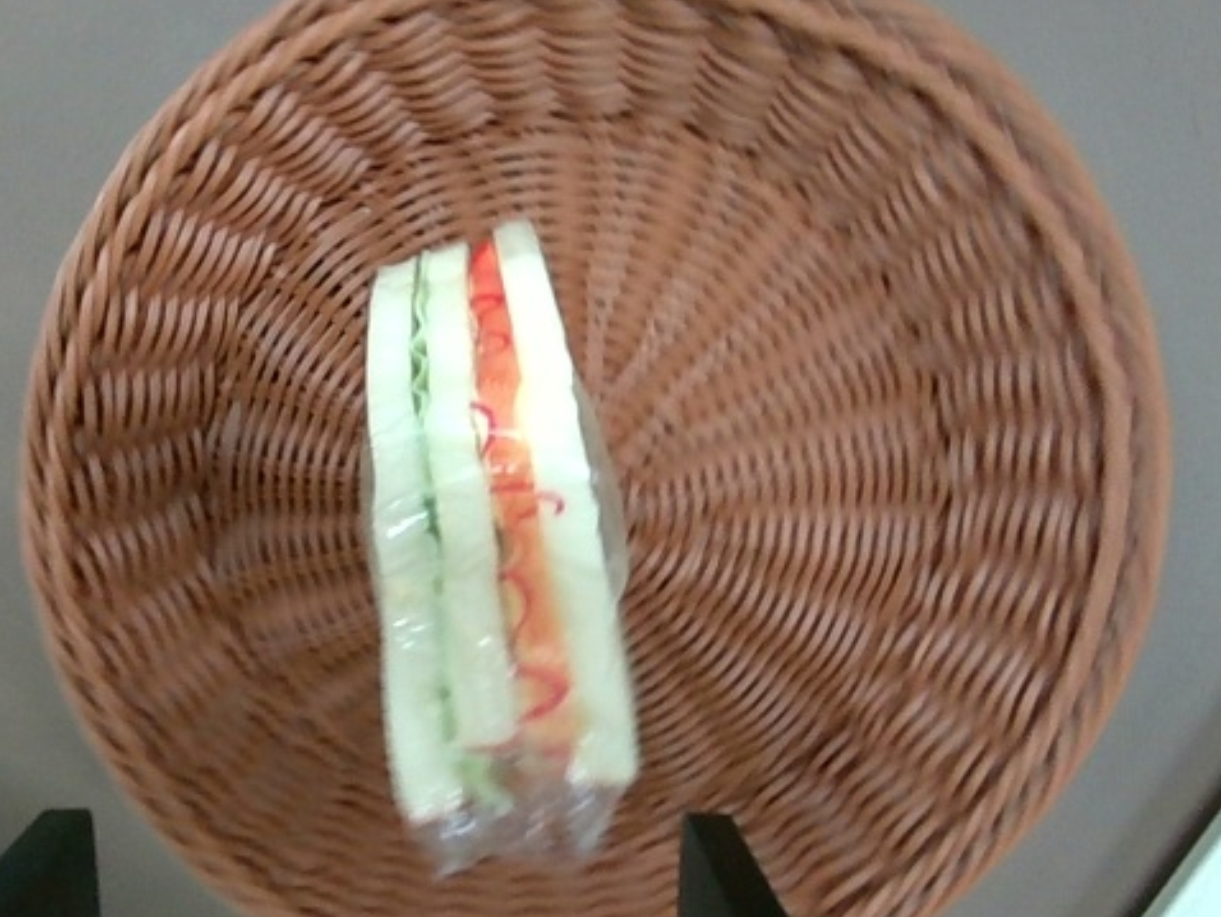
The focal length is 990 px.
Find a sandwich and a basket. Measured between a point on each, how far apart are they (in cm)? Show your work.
Sandwich: pixel (499, 540), depth: about 20.8 cm
Basket: pixel (872, 266), depth: about 27.4 cm
Gap in the image plane: about 12.9 cm
Depth gap = 27.4 - 20.8 = 6.6 cm
Distance = sqrt(gap in the image plane^2 + depth gap^2) = sqrt(12.9^2 + 6.6^2) = 14.5 cm
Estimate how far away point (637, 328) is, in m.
0.28
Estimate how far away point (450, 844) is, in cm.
19.2
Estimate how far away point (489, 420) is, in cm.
22.0
